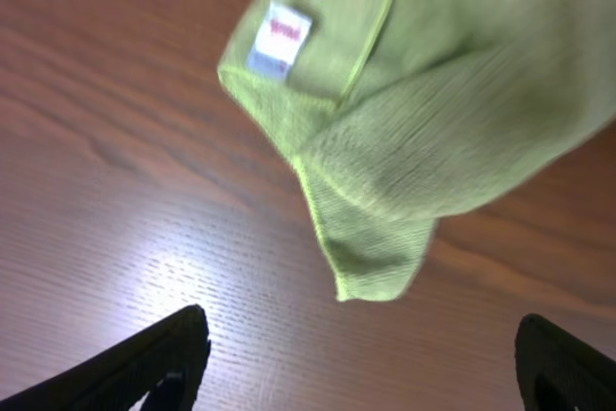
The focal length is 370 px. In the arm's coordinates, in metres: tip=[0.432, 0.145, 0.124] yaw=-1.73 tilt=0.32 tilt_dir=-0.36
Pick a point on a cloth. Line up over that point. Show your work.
Cloth: at (440, 93)
Spot straight below the gripper: (347, 237)
Offset right in the image ≈ 0.051 m
Offset up in the image ≈ 0.083 m
Image right, in the arm's axes = (cos(yaw), sin(yaw)) = (cos(-1.73), sin(-1.73)) = (-0.159, -0.987)
Image up, in the arm's axes = (-sin(yaw), cos(yaw)) = (0.987, -0.159)
Move = offset right * image right + offset up * image up = 0.051 * (-0.159, -0.987) + 0.083 * (0.987, -0.159) = (0.074, -0.064) m
Goal = tip + move = (0.432, 0.145) + (0.074, -0.064) = (0.506, 0.081) m
Distance to move = sqrt(0.074^2 + (-0.064)^2) = 0.098 m
Already lined up (within 0.02 m)? 0.098 >= 0.02, so no
